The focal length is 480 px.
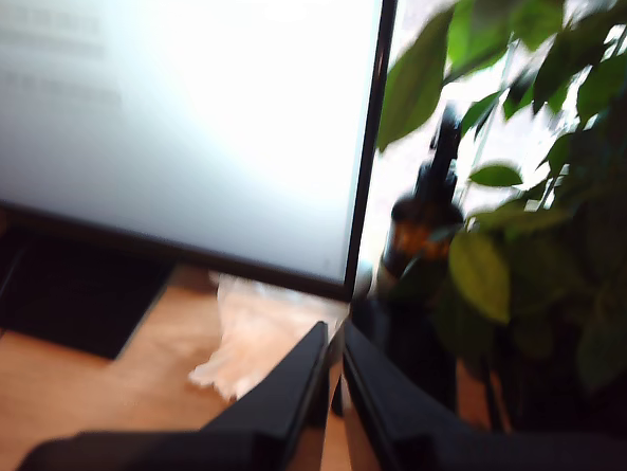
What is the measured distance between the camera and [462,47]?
0.273 m

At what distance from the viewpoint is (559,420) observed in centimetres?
33.9

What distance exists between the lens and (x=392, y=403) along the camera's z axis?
0.087 m

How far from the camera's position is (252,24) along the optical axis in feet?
0.752

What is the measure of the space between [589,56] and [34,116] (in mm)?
342

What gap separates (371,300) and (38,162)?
281mm

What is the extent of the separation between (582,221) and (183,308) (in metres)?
0.343

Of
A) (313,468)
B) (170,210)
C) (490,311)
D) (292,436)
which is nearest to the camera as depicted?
(292,436)

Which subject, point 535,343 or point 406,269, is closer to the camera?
point 535,343

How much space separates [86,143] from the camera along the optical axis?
301mm

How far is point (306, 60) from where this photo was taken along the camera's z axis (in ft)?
0.765

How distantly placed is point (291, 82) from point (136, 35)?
0.270 feet

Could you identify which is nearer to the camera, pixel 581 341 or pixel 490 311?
pixel 581 341

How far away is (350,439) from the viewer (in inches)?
4.36

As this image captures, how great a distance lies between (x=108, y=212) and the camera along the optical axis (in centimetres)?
33.6

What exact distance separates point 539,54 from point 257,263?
0.732ft

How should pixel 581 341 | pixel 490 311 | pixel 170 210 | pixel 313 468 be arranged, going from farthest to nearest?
1. pixel 170 210
2. pixel 490 311
3. pixel 581 341
4. pixel 313 468

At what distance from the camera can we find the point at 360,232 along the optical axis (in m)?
0.291

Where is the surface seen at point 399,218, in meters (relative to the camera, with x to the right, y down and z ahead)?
(0.071, -0.014, 0.395)

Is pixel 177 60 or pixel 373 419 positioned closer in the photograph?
pixel 373 419

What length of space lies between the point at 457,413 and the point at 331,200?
21.3 centimetres

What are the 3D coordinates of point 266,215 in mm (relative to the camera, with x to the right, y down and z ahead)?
(-29, -13, 299)

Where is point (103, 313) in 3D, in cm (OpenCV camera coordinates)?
(-19.0, 7.1, 44.3)
